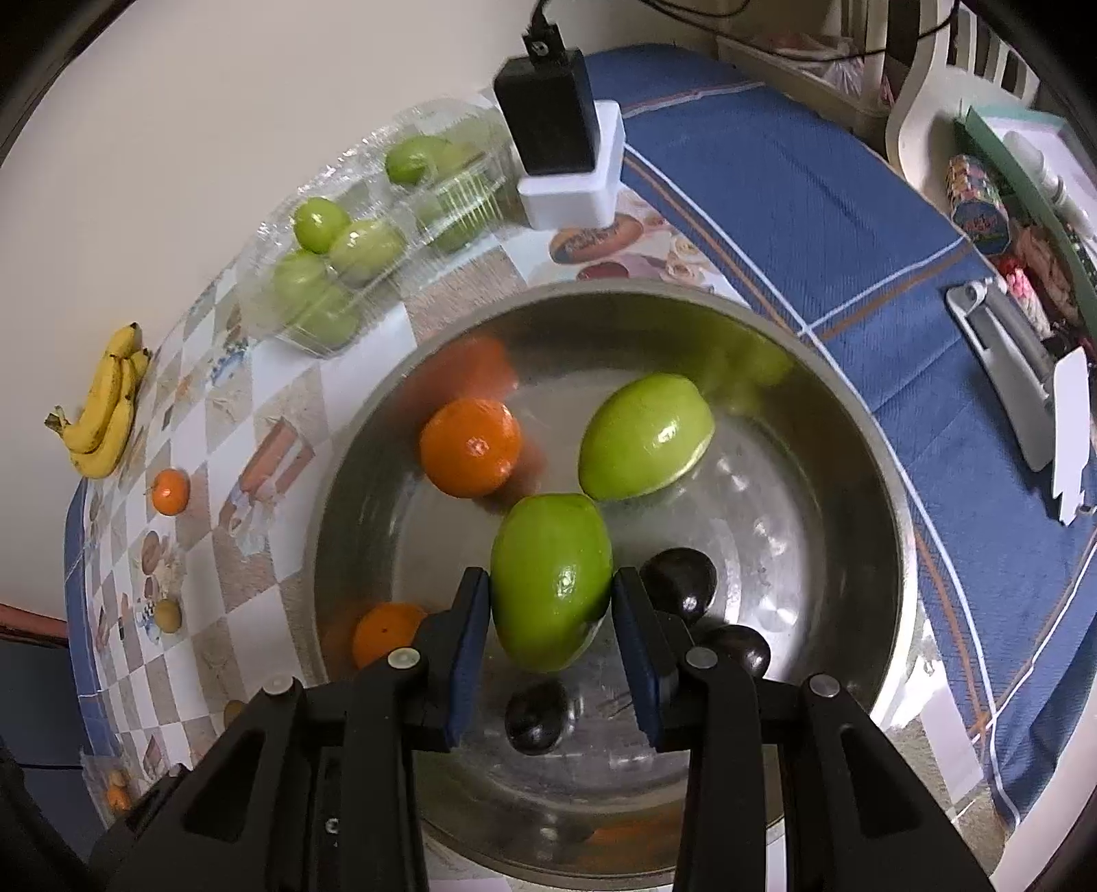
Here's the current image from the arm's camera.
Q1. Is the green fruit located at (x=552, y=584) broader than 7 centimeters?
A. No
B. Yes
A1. A.

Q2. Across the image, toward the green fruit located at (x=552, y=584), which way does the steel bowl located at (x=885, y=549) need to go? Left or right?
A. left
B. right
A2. A.

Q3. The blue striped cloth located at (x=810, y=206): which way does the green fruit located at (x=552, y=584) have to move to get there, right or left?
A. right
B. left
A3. A.

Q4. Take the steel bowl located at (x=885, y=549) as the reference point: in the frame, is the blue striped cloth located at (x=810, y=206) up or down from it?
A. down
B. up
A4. B.

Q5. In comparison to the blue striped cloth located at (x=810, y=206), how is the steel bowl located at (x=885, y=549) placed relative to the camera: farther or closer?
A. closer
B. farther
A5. A.

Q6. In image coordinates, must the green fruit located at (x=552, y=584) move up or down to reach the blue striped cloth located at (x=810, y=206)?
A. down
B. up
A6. B.

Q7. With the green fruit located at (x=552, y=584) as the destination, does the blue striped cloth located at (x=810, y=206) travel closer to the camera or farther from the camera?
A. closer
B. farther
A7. A.

